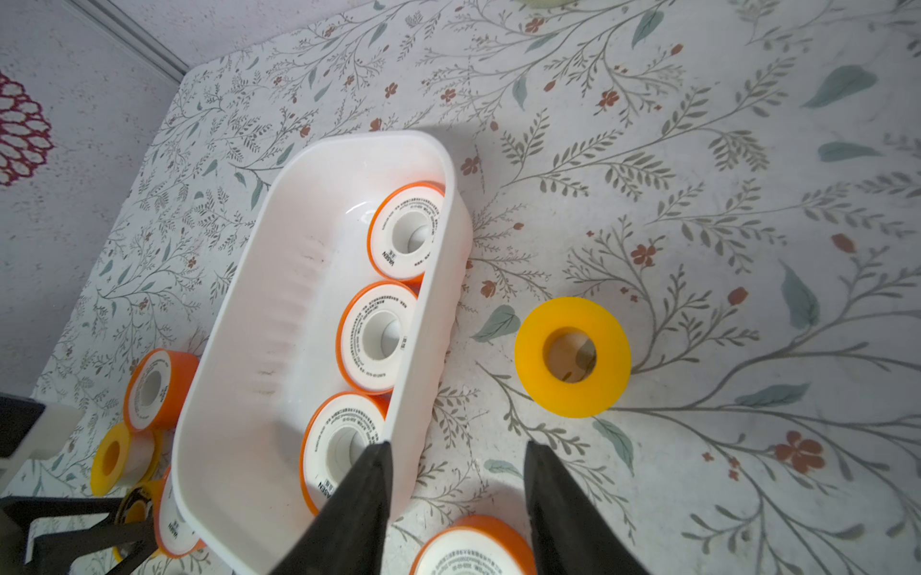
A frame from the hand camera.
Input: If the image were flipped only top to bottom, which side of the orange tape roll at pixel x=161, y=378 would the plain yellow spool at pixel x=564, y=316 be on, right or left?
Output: right
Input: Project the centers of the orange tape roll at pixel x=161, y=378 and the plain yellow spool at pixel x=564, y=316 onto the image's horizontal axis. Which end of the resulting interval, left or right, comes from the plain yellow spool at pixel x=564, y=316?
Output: right
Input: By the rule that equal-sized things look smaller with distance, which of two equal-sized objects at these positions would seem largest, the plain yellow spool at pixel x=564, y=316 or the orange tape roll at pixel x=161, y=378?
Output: the plain yellow spool
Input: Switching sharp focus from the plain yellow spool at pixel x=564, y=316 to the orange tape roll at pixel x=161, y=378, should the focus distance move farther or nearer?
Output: farther
